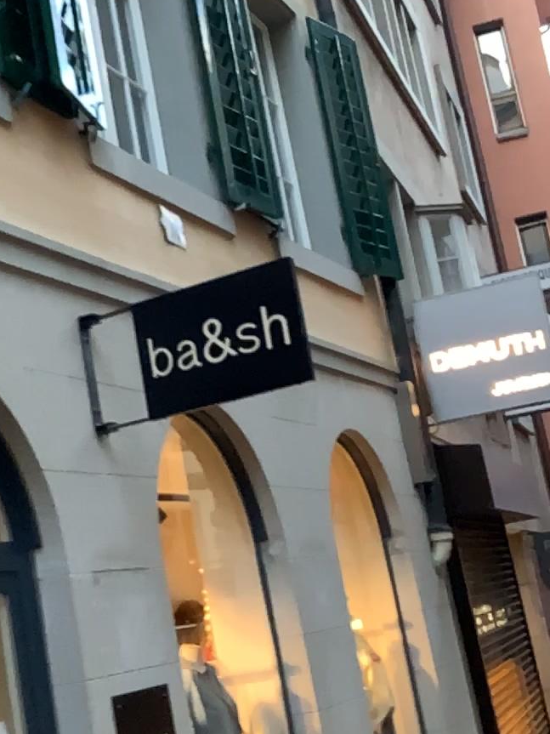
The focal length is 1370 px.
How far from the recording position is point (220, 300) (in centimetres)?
460

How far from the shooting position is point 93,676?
4.18 metres

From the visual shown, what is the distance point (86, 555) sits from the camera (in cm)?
426

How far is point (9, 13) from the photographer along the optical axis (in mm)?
4591

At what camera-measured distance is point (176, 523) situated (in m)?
4.93

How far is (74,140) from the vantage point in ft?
15.8

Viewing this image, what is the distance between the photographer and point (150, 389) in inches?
176
